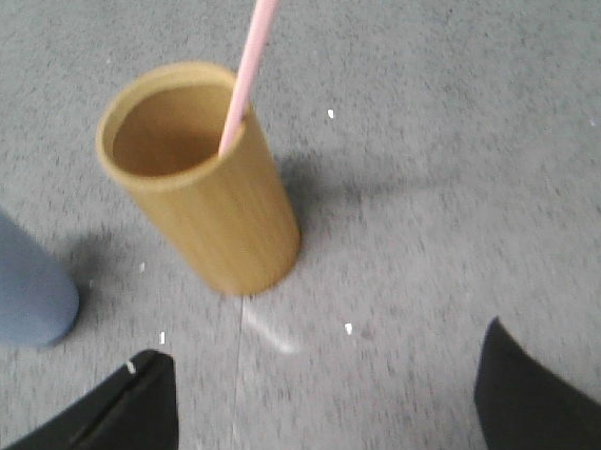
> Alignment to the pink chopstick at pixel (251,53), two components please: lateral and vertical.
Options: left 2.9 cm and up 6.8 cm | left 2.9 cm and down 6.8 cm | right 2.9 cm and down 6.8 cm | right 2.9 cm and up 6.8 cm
left 2.9 cm and up 6.8 cm
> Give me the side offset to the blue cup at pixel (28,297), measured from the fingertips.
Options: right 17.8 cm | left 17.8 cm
left 17.8 cm
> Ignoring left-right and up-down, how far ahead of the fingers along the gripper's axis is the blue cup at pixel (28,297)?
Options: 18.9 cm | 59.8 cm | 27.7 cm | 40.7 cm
18.9 cm
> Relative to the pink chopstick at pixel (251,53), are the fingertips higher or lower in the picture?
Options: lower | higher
lower
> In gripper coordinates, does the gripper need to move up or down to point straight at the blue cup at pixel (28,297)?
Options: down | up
down
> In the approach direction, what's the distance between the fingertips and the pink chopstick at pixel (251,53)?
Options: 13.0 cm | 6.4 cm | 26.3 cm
13.0 cm
